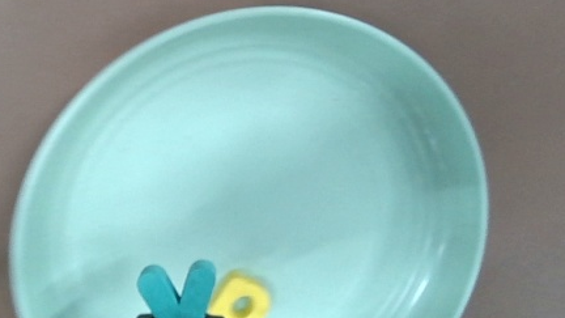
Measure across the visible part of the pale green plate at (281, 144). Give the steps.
Real size ≈ 19.1 cm
Edges: (22, 189), (485, 218)
Size in the image = √((485 − 22)² + (218 − 189)²) = 464 px
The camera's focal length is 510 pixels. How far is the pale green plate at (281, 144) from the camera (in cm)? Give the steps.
Distance from the camera = focal length × real size ÷ size in the image = 510 × 19.1 ÷ 464 = 21.0 cm
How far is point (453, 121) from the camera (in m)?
0.21
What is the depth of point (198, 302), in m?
0.15
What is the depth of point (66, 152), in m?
0.19
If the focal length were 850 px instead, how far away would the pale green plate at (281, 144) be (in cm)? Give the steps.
Distance from the camera = focal length × real size ÷ size in the image = 850 × 19.1 ÷ 464 = 35.0 cm
